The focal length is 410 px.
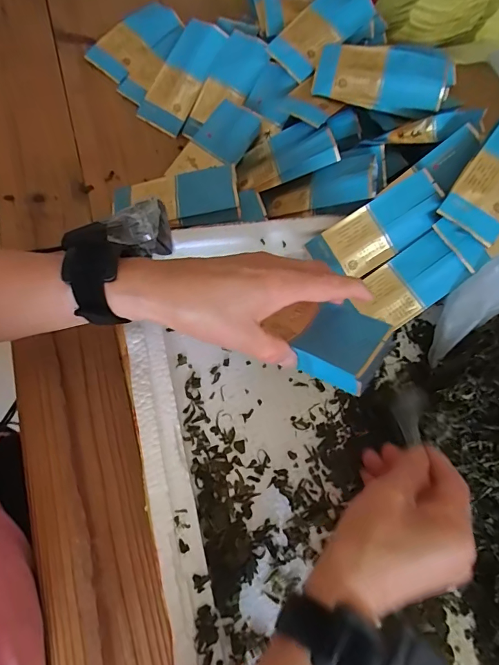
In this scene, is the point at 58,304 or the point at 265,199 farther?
the point at 265,199

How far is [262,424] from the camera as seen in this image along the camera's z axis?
34.0 centimetres

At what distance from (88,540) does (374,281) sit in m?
0.323

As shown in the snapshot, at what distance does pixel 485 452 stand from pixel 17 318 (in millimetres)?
356

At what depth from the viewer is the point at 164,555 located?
0.265 m

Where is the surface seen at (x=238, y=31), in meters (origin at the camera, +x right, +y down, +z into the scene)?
(-0.012, -0.346, 0.471)

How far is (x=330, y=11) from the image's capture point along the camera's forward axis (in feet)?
1.515

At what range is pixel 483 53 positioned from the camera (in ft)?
2.104

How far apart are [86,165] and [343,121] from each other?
281mm

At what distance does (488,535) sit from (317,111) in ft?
1.330

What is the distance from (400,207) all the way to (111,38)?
0.411 meters

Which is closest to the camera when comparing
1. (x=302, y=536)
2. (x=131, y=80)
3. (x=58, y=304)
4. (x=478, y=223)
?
(x=58, y=304)

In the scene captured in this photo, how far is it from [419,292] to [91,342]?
0.296 m

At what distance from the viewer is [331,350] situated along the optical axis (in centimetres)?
30.4

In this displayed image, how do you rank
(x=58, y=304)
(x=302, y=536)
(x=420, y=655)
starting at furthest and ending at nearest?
(x=302, y=536) → (x=58, y=304) → (x=420, y=655)

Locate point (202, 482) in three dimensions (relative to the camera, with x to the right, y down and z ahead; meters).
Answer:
(-0.035, 0.114, 0.311)

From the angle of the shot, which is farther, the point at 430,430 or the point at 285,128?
the point at 285,128

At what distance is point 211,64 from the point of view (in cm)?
47.7

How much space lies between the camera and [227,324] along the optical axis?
269 millimetres

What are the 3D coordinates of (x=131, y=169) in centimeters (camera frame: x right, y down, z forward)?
(-12.7, -17.5, 44.1)

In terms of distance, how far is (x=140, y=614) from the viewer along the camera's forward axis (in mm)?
293

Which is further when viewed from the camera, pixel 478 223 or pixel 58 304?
pixel 478 223

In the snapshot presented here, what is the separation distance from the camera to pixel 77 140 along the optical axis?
0.442 metres
